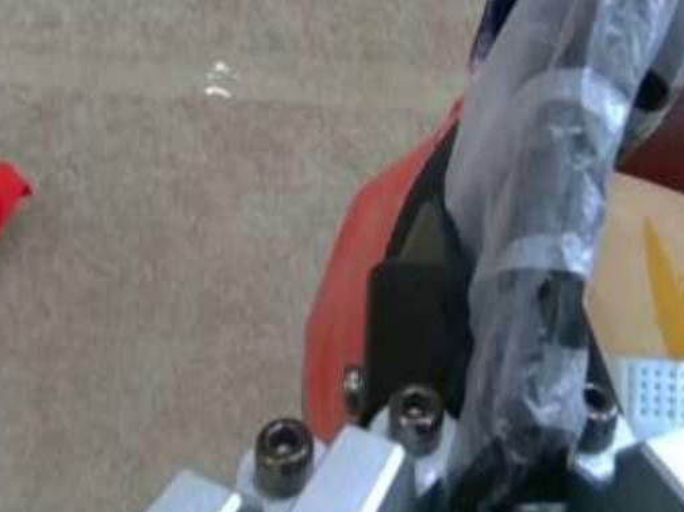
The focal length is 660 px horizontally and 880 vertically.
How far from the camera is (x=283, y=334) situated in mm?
513

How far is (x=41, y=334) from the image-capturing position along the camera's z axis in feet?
1.50

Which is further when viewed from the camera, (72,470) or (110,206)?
(110,206)

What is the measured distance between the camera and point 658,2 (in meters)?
0.10

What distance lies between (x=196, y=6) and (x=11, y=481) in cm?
33.3

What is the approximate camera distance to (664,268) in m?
0.18

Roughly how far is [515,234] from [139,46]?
1.703 feet

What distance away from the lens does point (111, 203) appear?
1.659ft

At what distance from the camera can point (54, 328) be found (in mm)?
460

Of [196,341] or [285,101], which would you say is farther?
[285,101]

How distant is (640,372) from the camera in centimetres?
16.6

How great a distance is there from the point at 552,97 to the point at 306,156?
0.48 m

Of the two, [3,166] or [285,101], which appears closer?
[3,166]

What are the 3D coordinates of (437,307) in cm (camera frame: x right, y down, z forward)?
(1.7, 0.7, 11.5)

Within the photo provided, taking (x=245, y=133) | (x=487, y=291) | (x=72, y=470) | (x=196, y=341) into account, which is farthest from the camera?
(x=245, y=133)

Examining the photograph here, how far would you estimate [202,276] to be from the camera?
509 mm

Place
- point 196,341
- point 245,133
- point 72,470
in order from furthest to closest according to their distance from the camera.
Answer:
point 245,133, point 196,341, point 72,470

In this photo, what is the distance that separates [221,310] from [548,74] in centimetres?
41.9

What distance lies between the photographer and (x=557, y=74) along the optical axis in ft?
0.34

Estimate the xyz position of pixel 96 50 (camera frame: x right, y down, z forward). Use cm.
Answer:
(-19.7, -12.5, 55.0)

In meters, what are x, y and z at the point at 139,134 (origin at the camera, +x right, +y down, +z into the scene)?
(-0.158, -0.072, 0.535)

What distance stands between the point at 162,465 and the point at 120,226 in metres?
0.14

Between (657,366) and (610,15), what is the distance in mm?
92
